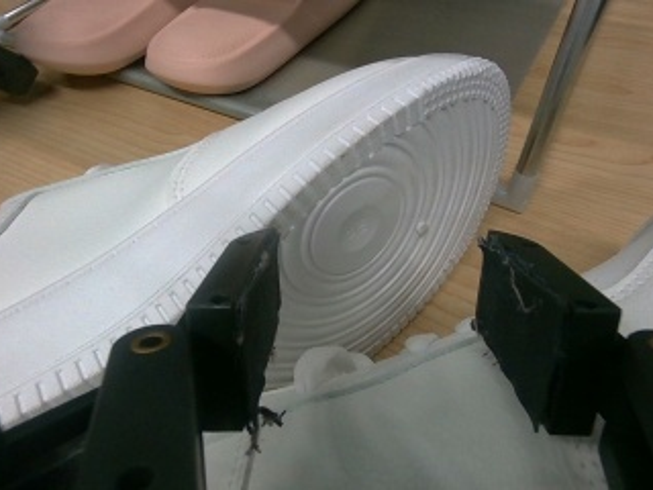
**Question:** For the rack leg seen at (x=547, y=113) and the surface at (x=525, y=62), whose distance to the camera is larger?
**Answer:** the surface at (x=525, y=62)

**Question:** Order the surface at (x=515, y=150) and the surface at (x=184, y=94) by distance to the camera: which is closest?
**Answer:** the surface at (x=515, y=150)

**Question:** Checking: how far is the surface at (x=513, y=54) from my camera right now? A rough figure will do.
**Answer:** 307 mm

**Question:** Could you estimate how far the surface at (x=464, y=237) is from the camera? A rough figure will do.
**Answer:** 208 mm

